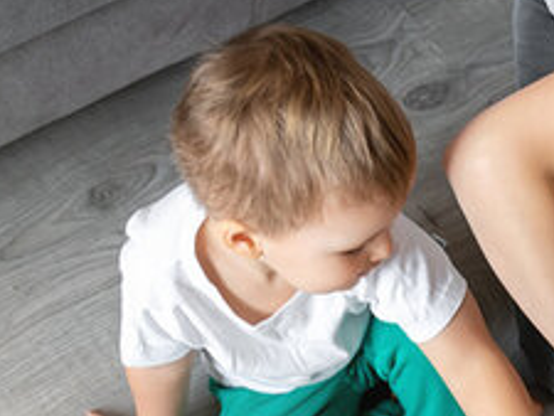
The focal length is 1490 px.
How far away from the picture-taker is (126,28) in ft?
5.41

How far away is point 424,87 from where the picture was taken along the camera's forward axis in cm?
180

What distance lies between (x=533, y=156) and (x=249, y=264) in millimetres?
274

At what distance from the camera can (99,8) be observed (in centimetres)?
161

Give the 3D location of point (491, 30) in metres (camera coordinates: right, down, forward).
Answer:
(0.26, -0.22, 1.84)

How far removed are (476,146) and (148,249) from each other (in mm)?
305

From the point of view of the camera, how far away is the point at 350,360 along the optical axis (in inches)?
55.2

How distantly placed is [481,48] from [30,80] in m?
0.54

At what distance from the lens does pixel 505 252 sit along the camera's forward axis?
108 cm

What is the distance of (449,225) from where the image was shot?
5.51 ft

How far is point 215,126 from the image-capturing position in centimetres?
106

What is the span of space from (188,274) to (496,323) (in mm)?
513

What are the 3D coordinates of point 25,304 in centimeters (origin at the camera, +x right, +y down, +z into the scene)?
(-26, 10, 166)

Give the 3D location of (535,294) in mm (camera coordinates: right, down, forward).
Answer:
(189, 63, 1083)

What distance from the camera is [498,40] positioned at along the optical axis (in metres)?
1.83

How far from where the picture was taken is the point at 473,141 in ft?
3.47

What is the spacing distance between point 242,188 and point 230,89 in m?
0.07
